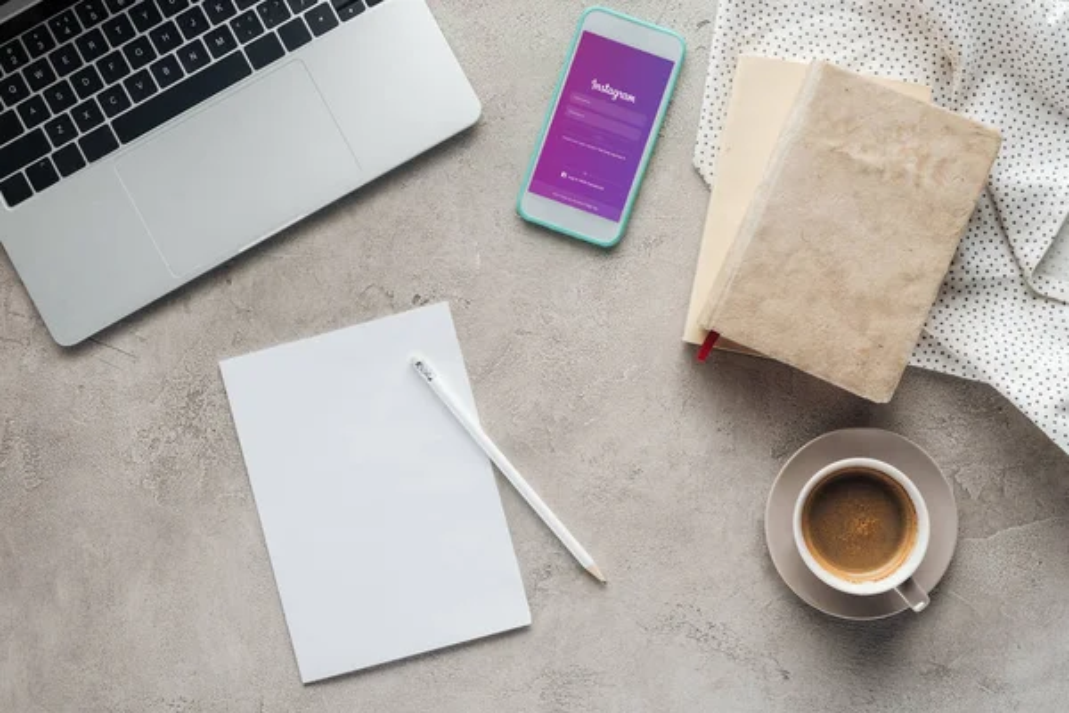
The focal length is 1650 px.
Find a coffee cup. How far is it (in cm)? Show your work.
Pixel: (864, 530)
Edge pixels: (818, 471), (923, 608)
Size in pixels = sqrt((923 - 818)^2 + (608 - 471)^2) = 173 px
Actual size ≈ 10.9 cm
Depth = focal length * actual size / size in pixels = 1650 * 10.9 / 173 = 104.0 cm
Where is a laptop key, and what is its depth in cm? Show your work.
Pixel: (182, 97)
Edge pixels: (116, 132), (246, 61)
Size in pixels = sqrt((246 - 116)^2 + (132 - 61)^2) = 148 px
Actual size ≈ 9.2 cm
Depth = focal length * actual size / size in pixels = 1650 * 9.2 / 148 = 102.6 cm
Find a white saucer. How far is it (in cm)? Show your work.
Pixel: (856, 450)
Edge pixels: (777, 571), (938, 466)
Size in pixels = sqrt((938 - 777)^2 + (571 - 466)^2) = 192 px
Actual size ≈ 12.2 cm
Depth = focal length * actual size / size in pixels = 1650 * 12.2 / 192 = 104.8 cm
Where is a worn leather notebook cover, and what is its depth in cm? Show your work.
Pixel: (850, 230)
Edge pixels: (790, 362), (914, 98)
Size in pixels = sqrt((914 - 790)^2 + (362 - 98)^2) = 292 px
Actual size ≈ 17.8 cm
Depth = focal length * actual size / size in pixels = 1650 * 17.8 / 292 = 100.6 cm
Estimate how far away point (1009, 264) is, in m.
1.040
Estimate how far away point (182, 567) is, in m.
1.067
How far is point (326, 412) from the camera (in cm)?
105.6
